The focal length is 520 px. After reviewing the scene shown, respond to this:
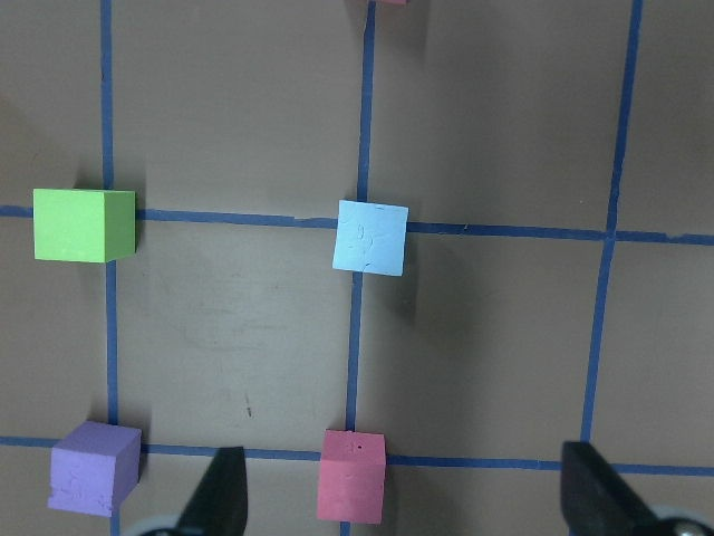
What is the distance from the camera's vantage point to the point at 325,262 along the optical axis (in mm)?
495

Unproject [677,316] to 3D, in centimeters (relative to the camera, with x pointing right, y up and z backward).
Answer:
(30.9, -4.8, -50.3)

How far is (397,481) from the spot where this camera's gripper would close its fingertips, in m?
0.40

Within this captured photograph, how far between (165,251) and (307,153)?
165 millimetres

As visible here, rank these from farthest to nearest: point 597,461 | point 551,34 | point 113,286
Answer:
1. point 113,286
2. point 551,34
3. point 597,461

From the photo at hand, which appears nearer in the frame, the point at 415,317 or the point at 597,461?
the point at 597,461

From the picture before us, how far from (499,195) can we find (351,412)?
256 mm

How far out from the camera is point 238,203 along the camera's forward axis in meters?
0.49

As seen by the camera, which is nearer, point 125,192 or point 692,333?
point 125,192

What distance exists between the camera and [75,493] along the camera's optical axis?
1.521 feet

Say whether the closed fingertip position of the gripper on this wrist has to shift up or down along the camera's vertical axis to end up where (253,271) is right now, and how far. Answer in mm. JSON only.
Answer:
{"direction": "up", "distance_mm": 54}

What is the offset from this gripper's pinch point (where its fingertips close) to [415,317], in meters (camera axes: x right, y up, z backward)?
(0.040, 0.009, -0.342)

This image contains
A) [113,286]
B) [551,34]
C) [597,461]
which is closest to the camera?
[597,461]

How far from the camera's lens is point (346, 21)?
463mm

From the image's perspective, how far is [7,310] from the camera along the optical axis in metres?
0.50

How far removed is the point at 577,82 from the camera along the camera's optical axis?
47.1 cm

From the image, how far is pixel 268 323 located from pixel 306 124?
19.2 centimetres

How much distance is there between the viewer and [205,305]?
500 millimetres

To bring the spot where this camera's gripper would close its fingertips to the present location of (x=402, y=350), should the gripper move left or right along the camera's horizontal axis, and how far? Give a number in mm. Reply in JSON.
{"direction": "right", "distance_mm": 28}

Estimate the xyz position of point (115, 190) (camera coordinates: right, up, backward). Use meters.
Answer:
(-0.231, 0.072, -0.484)

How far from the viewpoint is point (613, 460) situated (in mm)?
524

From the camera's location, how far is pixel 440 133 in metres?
0.48

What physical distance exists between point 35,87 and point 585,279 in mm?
545

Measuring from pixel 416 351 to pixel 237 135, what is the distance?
267 millimetres

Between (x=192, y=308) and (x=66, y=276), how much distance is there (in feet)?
0.41

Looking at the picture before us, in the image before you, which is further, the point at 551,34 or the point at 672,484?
the point at 672,484

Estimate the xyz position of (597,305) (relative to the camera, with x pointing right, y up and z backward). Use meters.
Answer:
(0.229, -0.037, -0.501)
